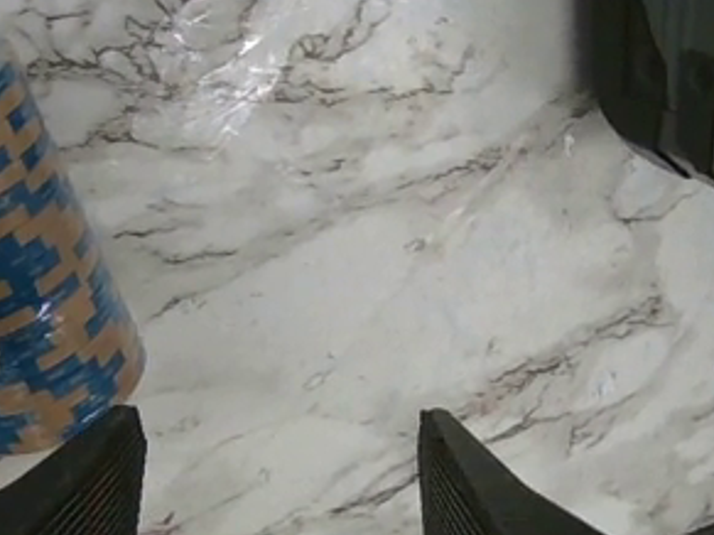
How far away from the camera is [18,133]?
0.153 metres

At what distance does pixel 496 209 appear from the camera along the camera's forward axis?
26.1cm

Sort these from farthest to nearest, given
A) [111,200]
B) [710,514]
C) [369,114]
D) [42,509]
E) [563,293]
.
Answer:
[710,514] → [563,293] → [369,114] → [111,200] → [42,509]

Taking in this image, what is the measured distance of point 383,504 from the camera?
290 millimetres

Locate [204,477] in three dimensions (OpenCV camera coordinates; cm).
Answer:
(-4.0, 5.5, 24.9)

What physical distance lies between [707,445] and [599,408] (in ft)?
0.235

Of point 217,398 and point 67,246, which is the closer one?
point 67,246

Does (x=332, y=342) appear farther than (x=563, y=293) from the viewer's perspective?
No

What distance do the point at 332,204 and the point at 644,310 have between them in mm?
129

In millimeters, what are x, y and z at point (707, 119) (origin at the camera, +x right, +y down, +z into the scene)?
(76, -32, 213)

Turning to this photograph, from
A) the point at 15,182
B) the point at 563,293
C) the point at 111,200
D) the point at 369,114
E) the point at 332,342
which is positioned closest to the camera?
the point at 15,182

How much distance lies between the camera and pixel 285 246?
0.232 m

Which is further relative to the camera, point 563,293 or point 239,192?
point 563,293

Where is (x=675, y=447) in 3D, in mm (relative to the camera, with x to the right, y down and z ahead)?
(118, 67, 357)

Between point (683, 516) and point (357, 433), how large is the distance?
179 millimetres

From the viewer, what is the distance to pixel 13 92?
152 millimetres

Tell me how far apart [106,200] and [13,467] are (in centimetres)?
6.8

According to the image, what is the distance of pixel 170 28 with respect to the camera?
0.194 metres

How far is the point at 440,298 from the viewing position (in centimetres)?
26.5

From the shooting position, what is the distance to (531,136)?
0.255 metres

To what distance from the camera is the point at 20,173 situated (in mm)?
154

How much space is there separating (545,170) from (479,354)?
0.057m

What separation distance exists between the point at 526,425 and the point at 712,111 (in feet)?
0.424
